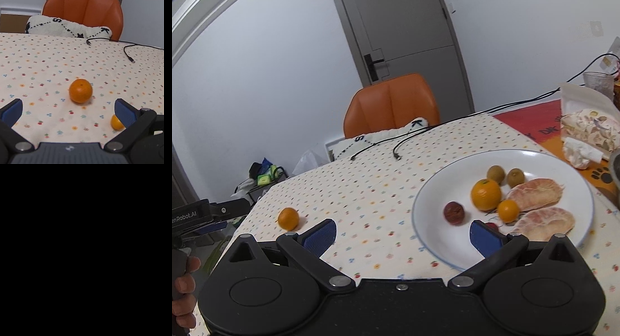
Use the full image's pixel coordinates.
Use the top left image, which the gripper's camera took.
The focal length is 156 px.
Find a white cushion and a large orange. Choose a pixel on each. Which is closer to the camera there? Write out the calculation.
White cushion: pixel (66, 27), depth ≈ 84.1 cm
Large orange: pixel (80, 90), depth ≈ 25.7 cm
Depths: 25.7 < 84.1
Closer to the camera: large orange
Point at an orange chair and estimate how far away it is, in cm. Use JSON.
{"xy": [83, 7], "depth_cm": 92.4}
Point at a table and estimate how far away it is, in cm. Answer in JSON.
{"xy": [20, 57], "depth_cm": 35.9}
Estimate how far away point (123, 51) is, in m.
0.520
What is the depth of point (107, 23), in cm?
88.5
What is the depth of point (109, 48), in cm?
51.8
